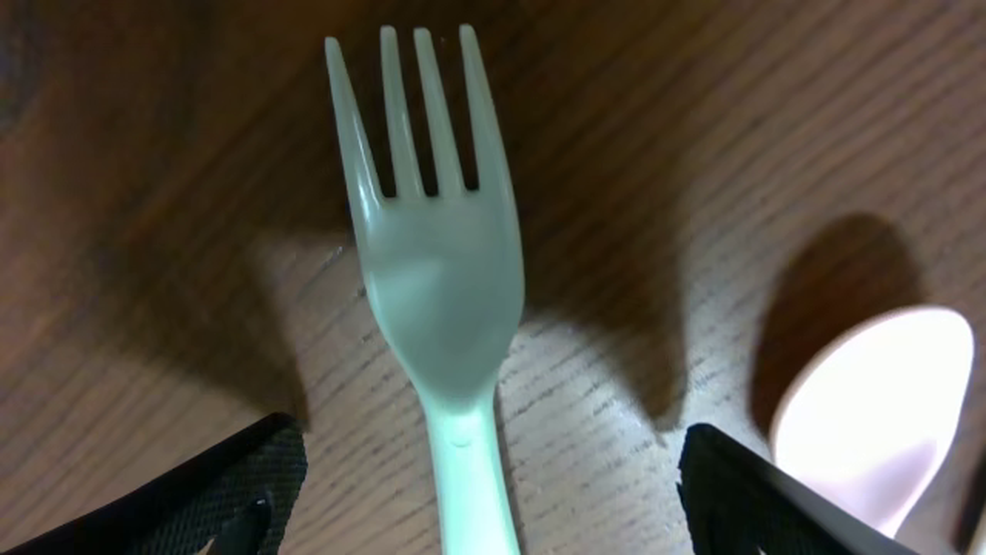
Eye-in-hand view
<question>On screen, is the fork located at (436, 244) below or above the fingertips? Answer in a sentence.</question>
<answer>In the shot, the fork located at (436, 244) is above the fingertips.</answer>
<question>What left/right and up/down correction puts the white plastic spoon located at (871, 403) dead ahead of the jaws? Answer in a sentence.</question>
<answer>The horizontal and vertical correction to target the white plastic spoon located at (871, 403) is 7.1 centimetres to the right and 1.2 centimetres up.</answer>
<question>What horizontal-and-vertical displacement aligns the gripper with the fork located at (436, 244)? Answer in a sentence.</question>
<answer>In the plane at right angles to the fingers, the tool must move to align with the fork by 0.8 centimetres to the left and 4.3 centimetres up.</answer>
